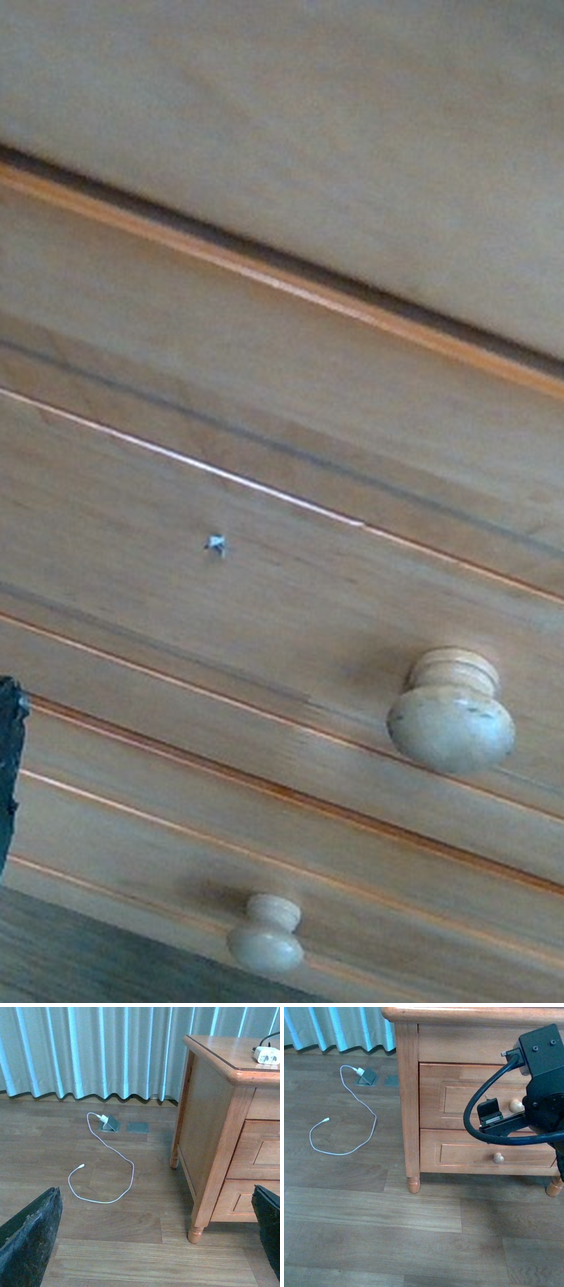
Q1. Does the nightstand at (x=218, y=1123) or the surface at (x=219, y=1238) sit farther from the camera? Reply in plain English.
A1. Measured from the camera, the farther of the nightstand at (x=218, y=1123) and the surface at (x=219, y=1238) is the surface at (x=219, y=1238).

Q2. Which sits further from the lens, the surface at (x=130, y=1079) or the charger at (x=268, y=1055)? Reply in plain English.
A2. Between the charger at (x=268, y=1055) and the surface at (x=130, y=1079), the one lying at greater depth is the surface at (x=130, y=1079).

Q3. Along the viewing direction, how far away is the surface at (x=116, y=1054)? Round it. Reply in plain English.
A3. In camera coordinates, the surface at (x=116, y=1054) has a depth of 1.4m.

